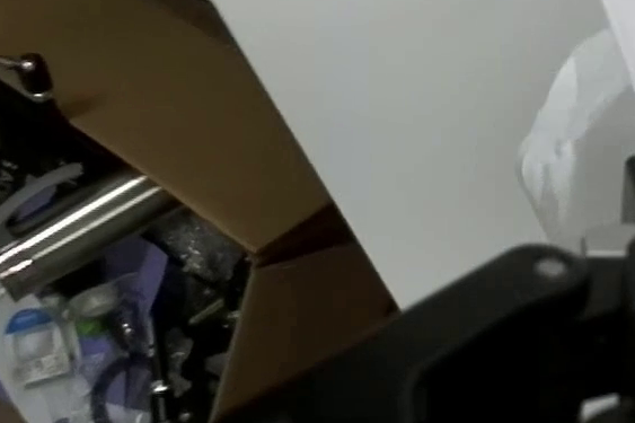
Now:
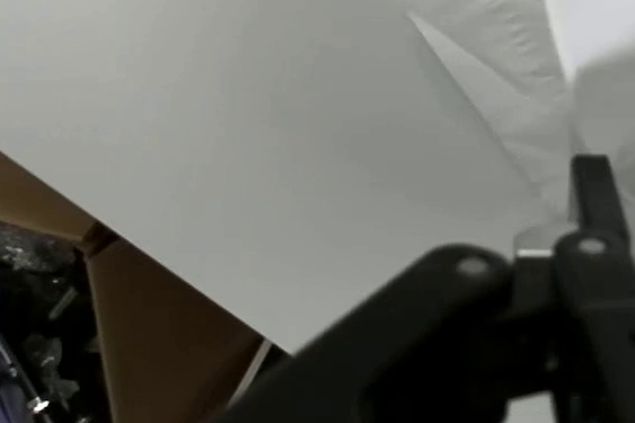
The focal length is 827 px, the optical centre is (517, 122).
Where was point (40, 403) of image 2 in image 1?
[160, 385]
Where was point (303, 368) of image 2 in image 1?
on the gripper
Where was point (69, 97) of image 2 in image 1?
[354, 99]
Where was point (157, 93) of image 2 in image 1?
[412, 110]
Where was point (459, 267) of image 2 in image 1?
on the gripper
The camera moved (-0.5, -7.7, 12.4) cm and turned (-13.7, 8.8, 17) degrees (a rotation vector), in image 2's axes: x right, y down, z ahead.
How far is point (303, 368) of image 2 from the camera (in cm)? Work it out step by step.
Match in image 1: it moves with the camera, so can't triangulate
Depth ≈ 9.8 cm
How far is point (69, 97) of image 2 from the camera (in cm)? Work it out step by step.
Match in image 1: (354, 99)
Lens distortion: small
Without the rotation = (354, 99) rotated by (13.7, -8.8, -17) degrees = (181, -34)
Parallax in y = -34 - 97 = -131 px
Pixels from centre = -34 - 122 = -156 px
Depth = (focal length · move down - pixels from centre · move ahead) / parallax = (827 · (-7.7) - (-156) · 12.4) / (-131) = (-6367.9 - (-1934.4)) / (-131) = -4433.5 / (-131) = 33.8 cm
